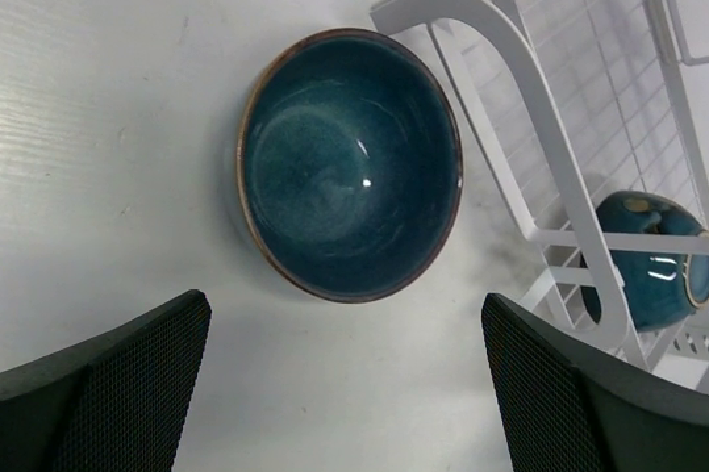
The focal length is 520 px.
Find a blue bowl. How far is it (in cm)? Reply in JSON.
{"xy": [349, 151], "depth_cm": 33.1}
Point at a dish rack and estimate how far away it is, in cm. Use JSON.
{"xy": [547, 25], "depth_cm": 44.7}
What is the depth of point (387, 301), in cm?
36.5
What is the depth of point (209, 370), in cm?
29.4
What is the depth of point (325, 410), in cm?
34.0
